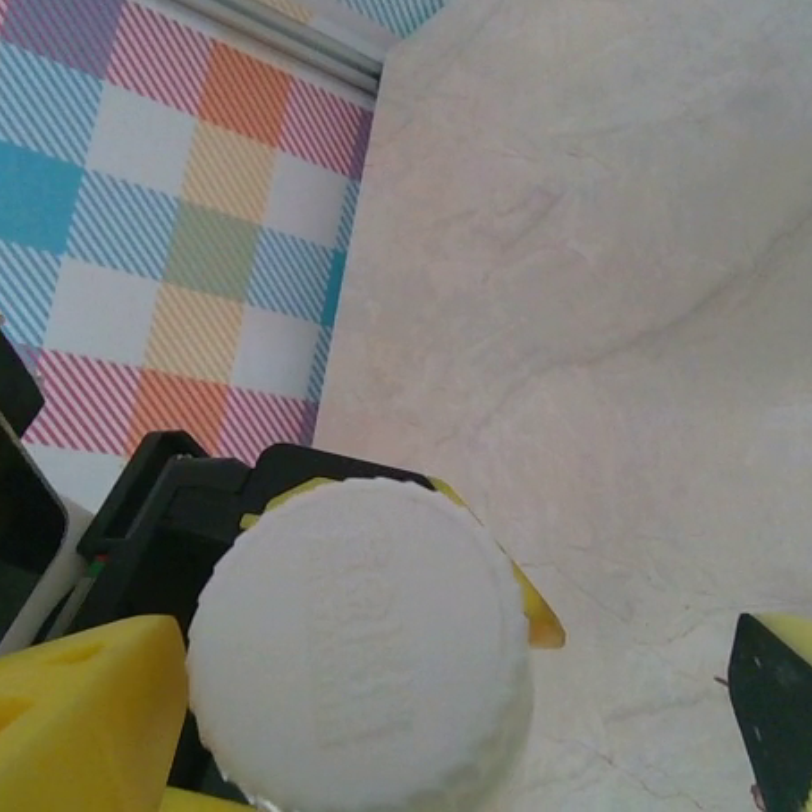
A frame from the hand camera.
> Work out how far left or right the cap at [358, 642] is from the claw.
Maybe 1.2 centimetres to the left.
